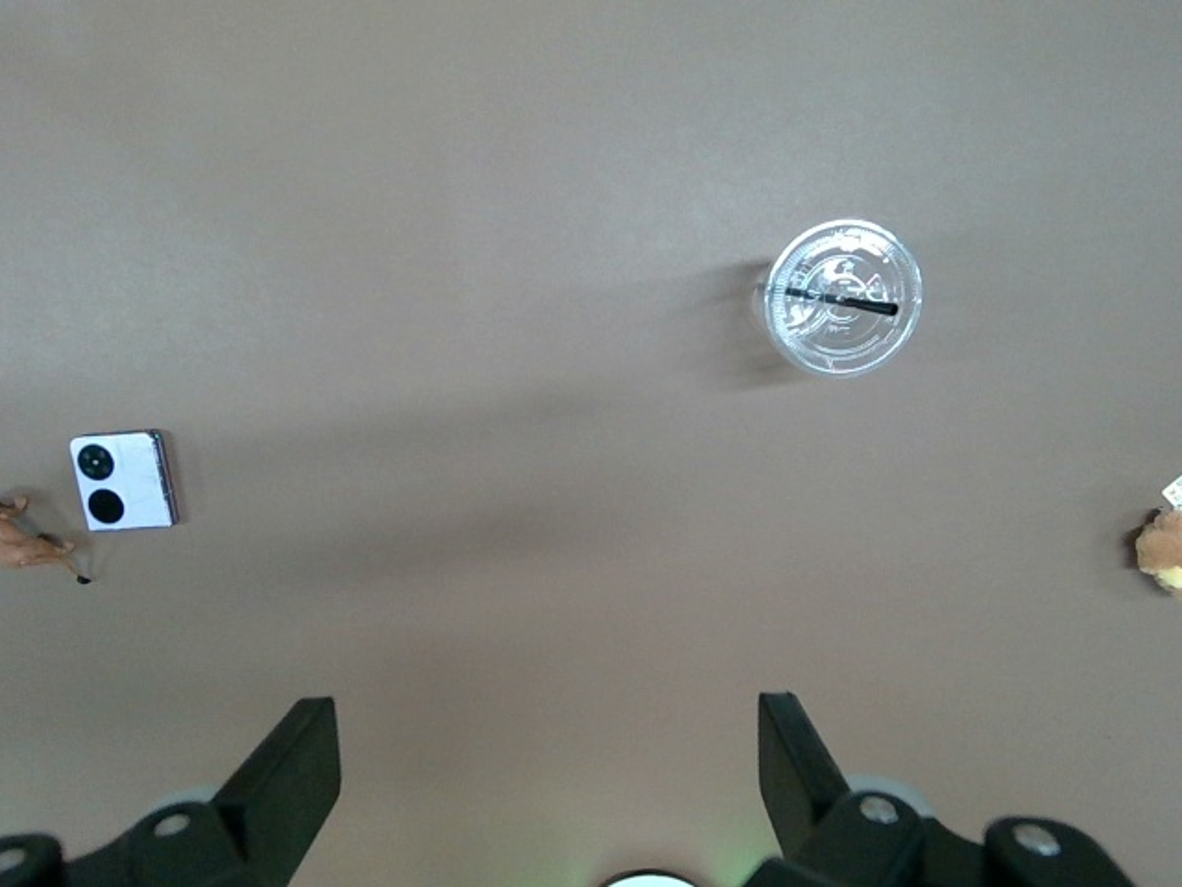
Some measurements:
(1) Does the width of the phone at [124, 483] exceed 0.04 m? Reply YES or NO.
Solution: YES
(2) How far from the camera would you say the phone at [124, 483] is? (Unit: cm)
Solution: approximately 61.3 cm
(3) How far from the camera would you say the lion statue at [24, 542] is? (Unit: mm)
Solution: approximately 606 mm
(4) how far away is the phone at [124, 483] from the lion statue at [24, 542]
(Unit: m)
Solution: approximately 0.095 m
